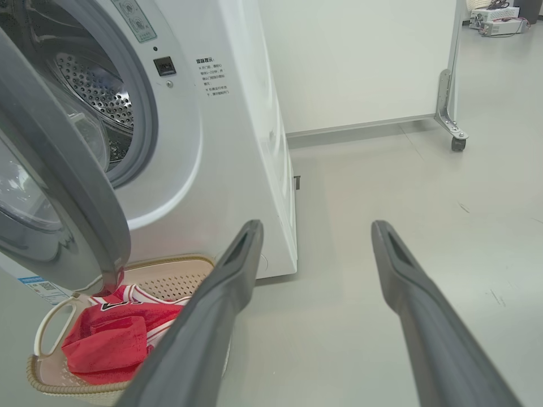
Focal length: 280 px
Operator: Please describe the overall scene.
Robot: A white front-loading washing machine stands on a pale floor with its round door open. A basket holding red clothing sits in front of it. A white board on a wheeled stand is visible behind, and two grey gripper fingers extend into the foreground.
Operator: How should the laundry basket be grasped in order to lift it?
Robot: By its handle or rim, keeping it level.
Operator: Less than 200 centimetres from the camera: is that where the white panel located at [352, 62] is?
Robot: yes
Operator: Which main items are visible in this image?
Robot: A washing machine, a laundry basket, red clothing, a white board on a wheeled stand, some equipment in the background and two gripper fingers are visible.
